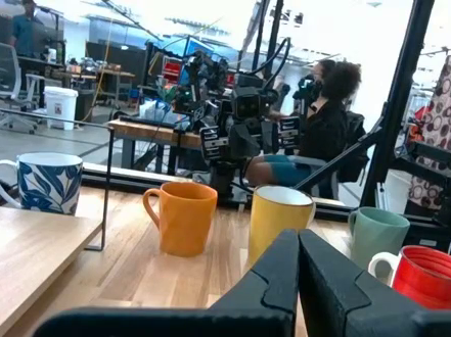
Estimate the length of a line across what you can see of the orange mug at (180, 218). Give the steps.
Real size ≈ 11.7 cm
Endpoints: (180, 183), (180, 255)
Apparent size = 255 - 183 = 72 px
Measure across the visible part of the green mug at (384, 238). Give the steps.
Real size ≈ 8.3 cm
Endpoints: (353, 238), (404, 238)
Apparent size = 404 - 353 = 51 px
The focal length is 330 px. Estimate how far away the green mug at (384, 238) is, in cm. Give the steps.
Depth = focal length · real size / apparent size = 330 · 8.3 / 51 = 53.7 cm
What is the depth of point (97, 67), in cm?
471.0
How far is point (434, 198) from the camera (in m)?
3.064
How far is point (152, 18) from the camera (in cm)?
437.4
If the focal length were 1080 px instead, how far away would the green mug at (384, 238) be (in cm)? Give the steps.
Depth = focal length · real size / apparent size = 1080 · 8.3 / 51 = 175.8 cm
